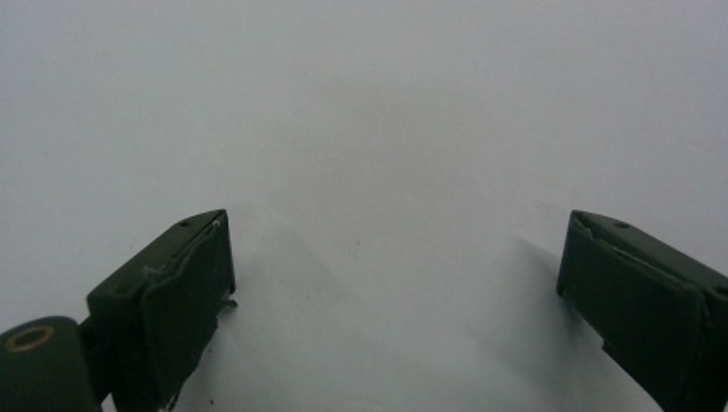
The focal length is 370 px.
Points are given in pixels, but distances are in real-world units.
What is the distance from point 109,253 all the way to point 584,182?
14.4 cm

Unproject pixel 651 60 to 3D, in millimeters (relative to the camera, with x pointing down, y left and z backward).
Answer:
(-57, -114, -147)

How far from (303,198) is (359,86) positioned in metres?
0.049

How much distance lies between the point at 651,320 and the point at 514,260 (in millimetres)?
44

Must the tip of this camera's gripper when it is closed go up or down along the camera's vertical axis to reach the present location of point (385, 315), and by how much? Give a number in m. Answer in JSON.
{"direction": "down", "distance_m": 0.022}

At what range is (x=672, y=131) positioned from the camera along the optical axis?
0.130 m

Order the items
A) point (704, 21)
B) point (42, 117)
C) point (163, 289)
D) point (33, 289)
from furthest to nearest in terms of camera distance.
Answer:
point (704, 21), point (42, 117), point (33, 289), point (163, 289)

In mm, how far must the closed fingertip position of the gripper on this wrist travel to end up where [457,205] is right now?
21

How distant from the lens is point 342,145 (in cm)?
12.2

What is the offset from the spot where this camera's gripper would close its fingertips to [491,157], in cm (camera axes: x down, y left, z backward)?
(-2.2, -3.3, -0.9)

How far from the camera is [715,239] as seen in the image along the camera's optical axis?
11.0cm

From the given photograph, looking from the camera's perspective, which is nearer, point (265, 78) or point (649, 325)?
point (649, 325)

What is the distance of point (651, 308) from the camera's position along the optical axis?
61 mm

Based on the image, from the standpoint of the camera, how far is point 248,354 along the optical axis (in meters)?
0.092

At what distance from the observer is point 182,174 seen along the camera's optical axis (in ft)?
0.382

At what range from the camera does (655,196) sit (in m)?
0.117

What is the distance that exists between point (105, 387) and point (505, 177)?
110 millimetres

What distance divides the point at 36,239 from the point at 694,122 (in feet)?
0.711

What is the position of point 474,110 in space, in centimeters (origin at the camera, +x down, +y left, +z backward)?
(-3.3, -3.9, -13.1)

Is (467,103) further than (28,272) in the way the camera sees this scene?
Yes

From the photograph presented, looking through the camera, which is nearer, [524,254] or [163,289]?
[163,289]

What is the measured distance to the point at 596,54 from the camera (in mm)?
148

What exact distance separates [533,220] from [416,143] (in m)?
0.043

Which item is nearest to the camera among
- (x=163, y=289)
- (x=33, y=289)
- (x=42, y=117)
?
(x=163, y=289)

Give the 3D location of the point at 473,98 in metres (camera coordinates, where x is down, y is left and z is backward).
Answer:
(-0.038, -0.039, -0.134)

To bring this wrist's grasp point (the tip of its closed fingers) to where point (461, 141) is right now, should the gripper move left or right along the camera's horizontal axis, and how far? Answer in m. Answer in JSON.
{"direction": "right", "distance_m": 0.024}

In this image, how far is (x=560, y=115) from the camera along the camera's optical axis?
0.430 feet
